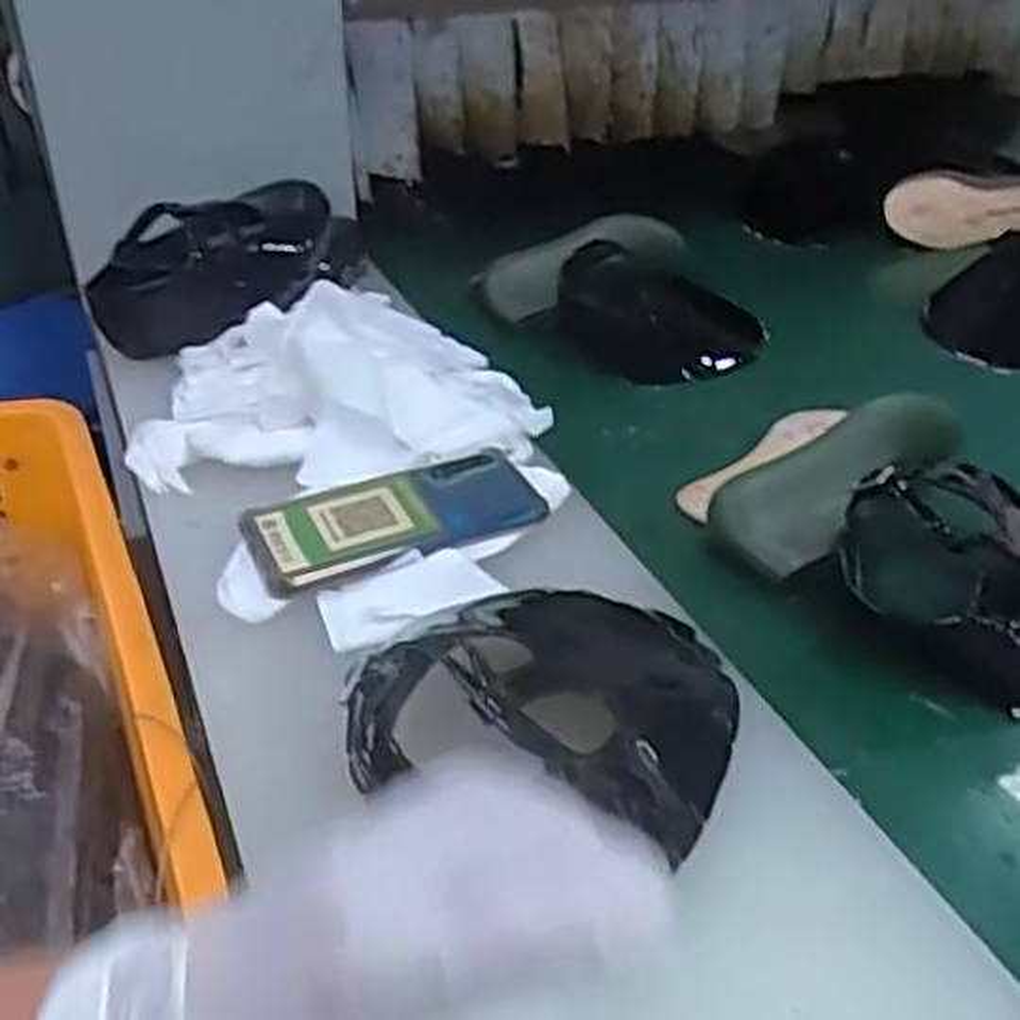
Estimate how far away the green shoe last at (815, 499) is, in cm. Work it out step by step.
Edges: (726, 547), (954, 413)
Physical size across the view ≈ 16.7 cm
Size in pixels = √((954 − 726)² + (547 − 413)²) = 264 px
Focal length ≈ 1050 px
Depth = focal length × physical size ÷ size in pixels = 1050 × 16.7 ÷ 264 = 66.4 cm
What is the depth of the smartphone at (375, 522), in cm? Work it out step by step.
Edges: (253, 560), (529, 481)
Physical size across the view ≈ 16.1 cm
Size in pixels = √((529 − 253)² + (560 − 481)²) = 287 px
Depth = focal length × physical size ÷ size in pixels = 1050 × 16.1 ÷ 287 = 58.9 cm
